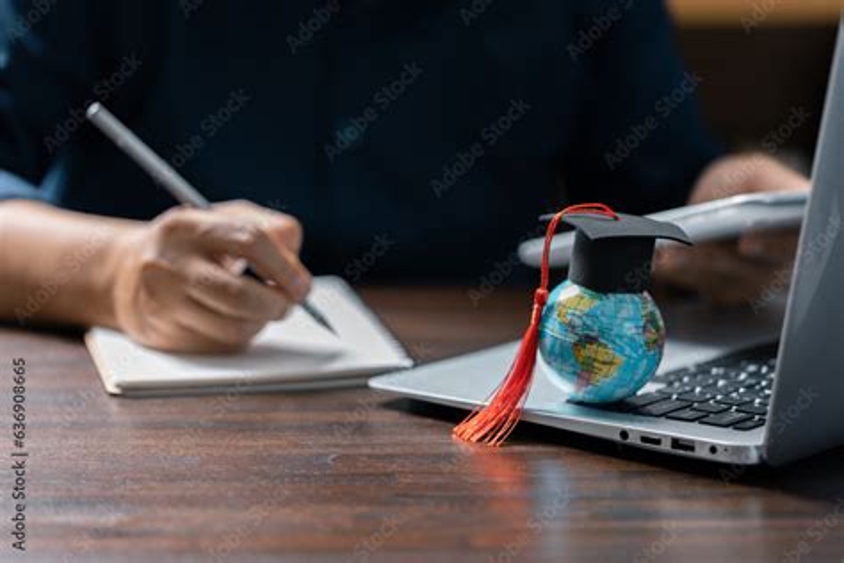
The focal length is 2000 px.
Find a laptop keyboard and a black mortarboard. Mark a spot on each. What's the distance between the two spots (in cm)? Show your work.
Laptop keyboard: at (713, 392), depth: about 105.3 cm
Black mortarboard: at (616, 250), depth: about 99.3 cm
Difference in the image plane: about 9.3 cm
Depth difference = 105.3 - 99.3 = 6.0 cm
Distance = sqrt(difference in the image plane^2 + depth difference^2) = sqrt(9.3^2 + 6.0^2) = 11.1 cm
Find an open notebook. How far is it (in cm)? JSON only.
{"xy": [267, 353], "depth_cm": 120.1}
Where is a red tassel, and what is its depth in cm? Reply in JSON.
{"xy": [526, 357], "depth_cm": 102.9}
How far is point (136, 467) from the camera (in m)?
0.979
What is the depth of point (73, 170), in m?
1.530
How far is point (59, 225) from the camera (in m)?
1.284
